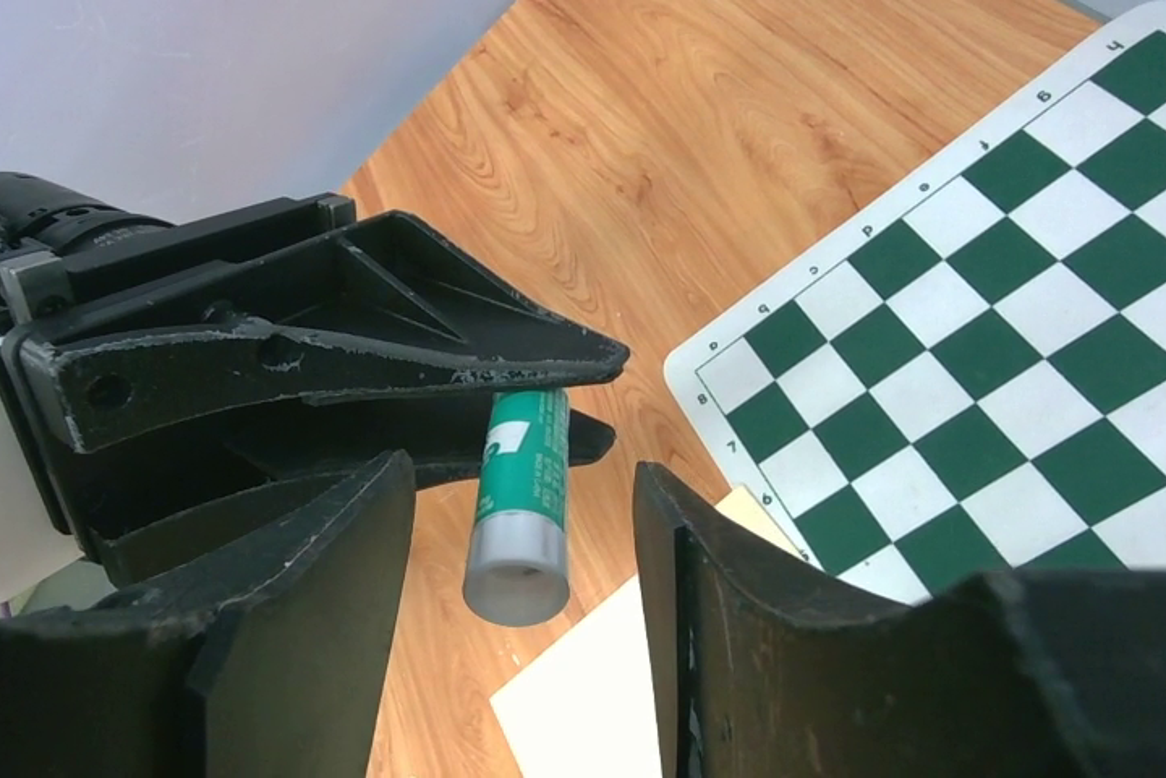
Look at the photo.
Query: distance camera the chessboard @ (962, 393)
Result: about 14.1 in
Query: To grasp the green-and-white glue stick @ (519, 566), what opening width is needed?
Result: about 0.7 in
Query: What's the range from the camera to the green-and-white glue stick @ (519, 566)?
Result: about 5.1 in
